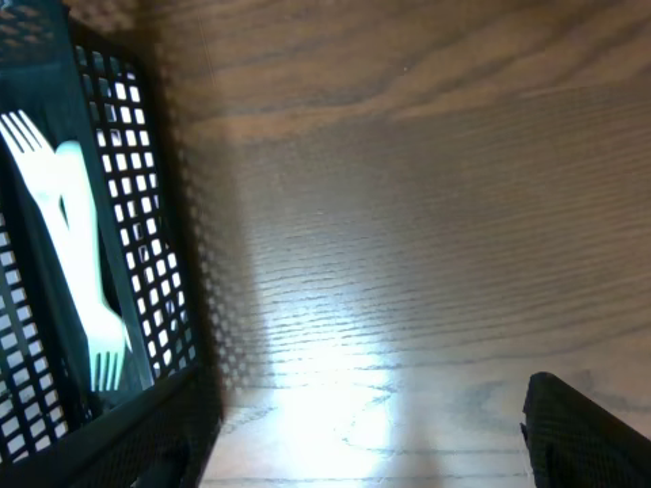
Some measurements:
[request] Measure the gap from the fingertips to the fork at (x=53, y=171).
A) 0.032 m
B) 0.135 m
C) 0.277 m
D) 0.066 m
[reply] C)
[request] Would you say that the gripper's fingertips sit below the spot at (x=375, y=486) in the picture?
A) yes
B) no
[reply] B)
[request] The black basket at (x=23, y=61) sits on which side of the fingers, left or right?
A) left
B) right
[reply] A)
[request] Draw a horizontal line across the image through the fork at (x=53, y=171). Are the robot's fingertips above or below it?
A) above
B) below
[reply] B)
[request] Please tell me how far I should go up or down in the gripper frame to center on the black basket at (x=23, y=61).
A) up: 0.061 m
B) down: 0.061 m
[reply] A)
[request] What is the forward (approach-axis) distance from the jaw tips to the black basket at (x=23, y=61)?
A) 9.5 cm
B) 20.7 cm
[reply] B)
